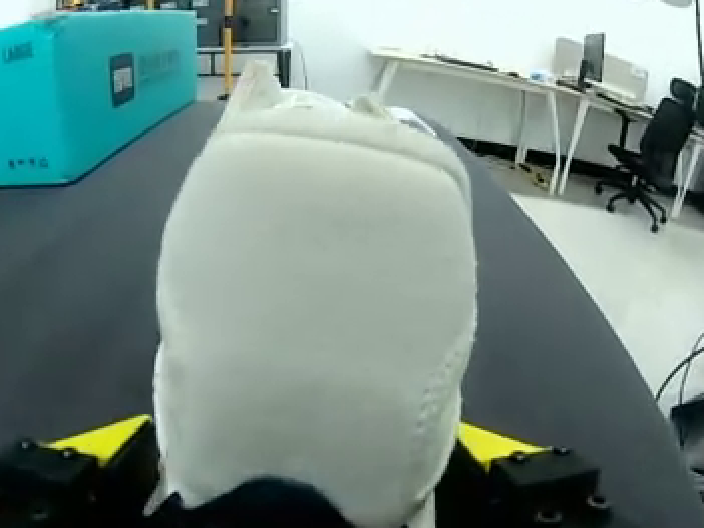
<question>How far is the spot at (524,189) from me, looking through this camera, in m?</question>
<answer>roughly 2.66 m</answer>
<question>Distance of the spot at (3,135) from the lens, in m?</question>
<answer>roughly 0.28 m</answer>
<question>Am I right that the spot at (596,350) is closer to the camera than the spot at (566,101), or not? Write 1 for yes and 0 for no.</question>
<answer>1</answer>
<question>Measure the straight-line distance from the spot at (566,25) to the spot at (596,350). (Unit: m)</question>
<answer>roughly 3.48 m</answer>
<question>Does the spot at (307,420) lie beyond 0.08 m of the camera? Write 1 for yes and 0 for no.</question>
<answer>0</answer>
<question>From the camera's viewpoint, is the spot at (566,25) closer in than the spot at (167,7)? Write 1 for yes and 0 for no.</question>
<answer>0</answer>
